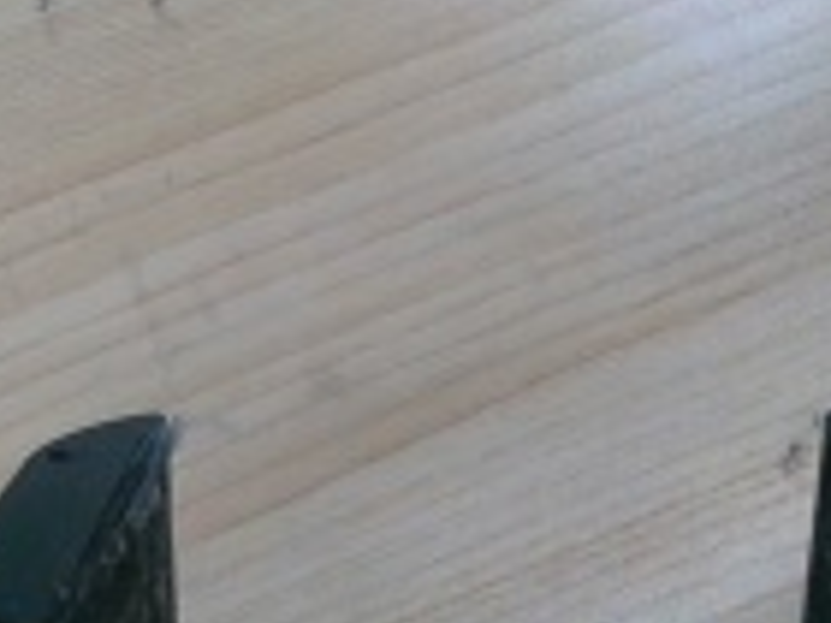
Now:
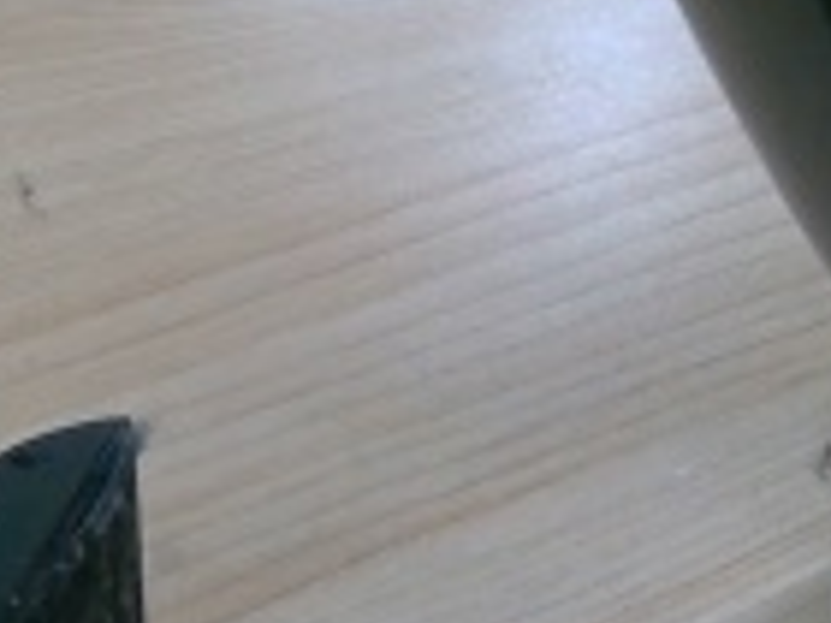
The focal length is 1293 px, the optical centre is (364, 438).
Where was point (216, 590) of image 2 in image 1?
[380, 416]
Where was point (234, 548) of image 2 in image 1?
[398, 372]
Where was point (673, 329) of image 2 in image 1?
out of view
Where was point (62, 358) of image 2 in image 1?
[203, 175]
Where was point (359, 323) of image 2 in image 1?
[528, 123]
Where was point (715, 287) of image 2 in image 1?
out of view
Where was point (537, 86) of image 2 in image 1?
out of view
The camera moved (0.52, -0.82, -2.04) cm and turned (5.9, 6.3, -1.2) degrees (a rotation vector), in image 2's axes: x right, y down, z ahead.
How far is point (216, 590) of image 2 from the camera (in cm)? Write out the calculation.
In image 1: (380, 416)
Lens distortion: small
With the camera's turn undone = (380, 416) rotated by (-5.9, -6.3, 1.2) degrees = (236, 549)
Parallax in y = 549 - 590 = -41 px
Pixels from centre = 549 - 438 = 111 px
Depth = (focal length × move down - pixels from centre × move ahead) / parallax = (1293 × (-0.82) - 111 × (-2.04)) / (-41) = (-1060.26 - (-226.44)) / (-41) = -833.82 / (-41) = 20.3 cm
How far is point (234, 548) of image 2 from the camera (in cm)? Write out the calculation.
In image 1: (398, 372)
Lens distortion: small
With the camera's turn undone = (398, 372) rotated by (-5.9, -6.3, 1.2) degrees = (255, 505)
Parallax in y = 505 - 548 = -43 px
Pixels from centre = 505 - 438 = 67 px
Depth = (focal length × move down - pixels from centre × move ahead) / parallax = (1293 × (-0.82) - 67 × (-2.04)) / (-43) = (-1060.26 - (-136.68)) / (-43) = -923.58 / (-43) = 21.5 cm
